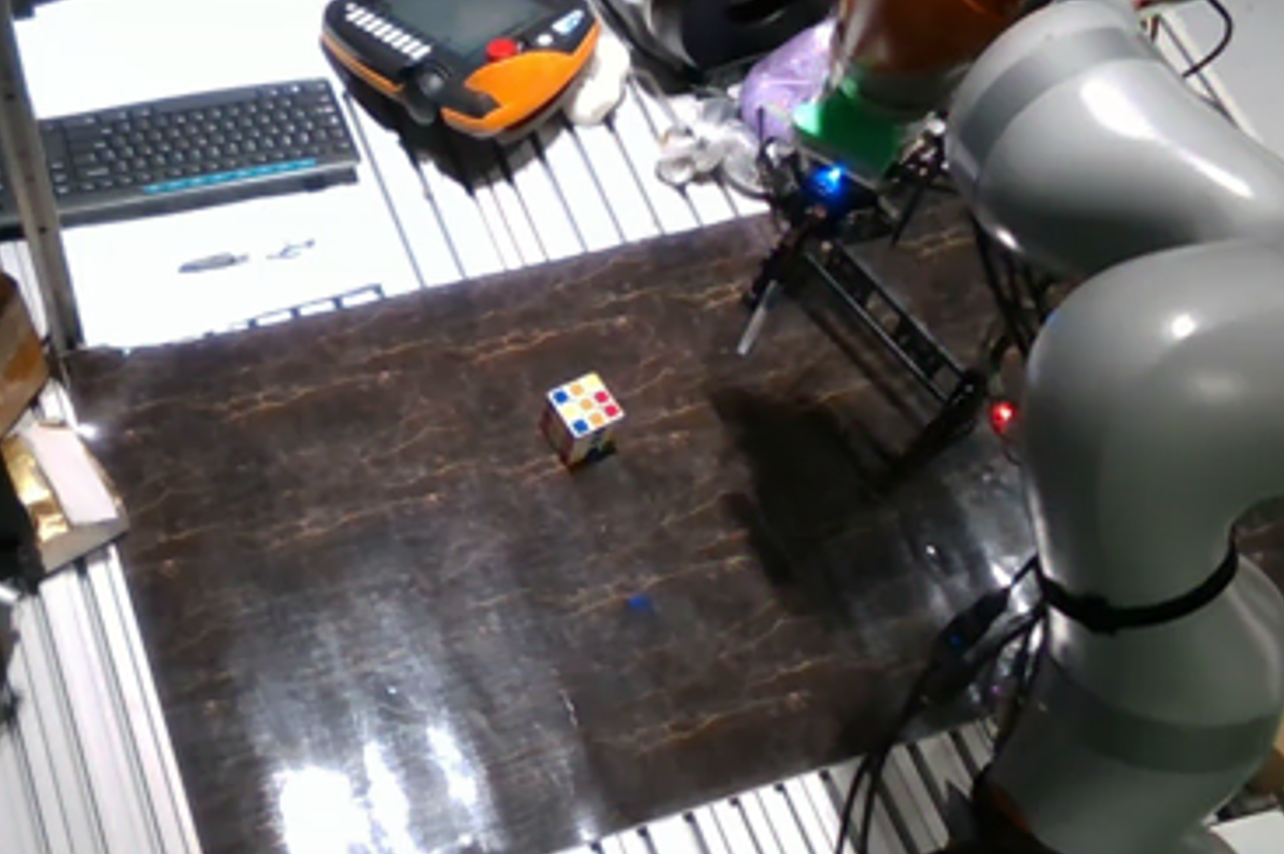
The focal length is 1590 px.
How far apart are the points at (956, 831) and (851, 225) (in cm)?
59.2
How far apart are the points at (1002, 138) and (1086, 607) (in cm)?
27.2
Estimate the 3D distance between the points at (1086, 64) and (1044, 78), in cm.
2.3
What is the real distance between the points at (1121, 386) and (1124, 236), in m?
0.157
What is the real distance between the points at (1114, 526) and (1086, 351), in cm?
9.0
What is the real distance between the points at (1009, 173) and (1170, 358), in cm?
19.2
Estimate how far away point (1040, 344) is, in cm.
81.7
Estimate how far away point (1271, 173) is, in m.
0.847
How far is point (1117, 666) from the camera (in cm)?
86.7
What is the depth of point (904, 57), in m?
1.072
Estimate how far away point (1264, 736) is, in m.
0.883
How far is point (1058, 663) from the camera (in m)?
0.911
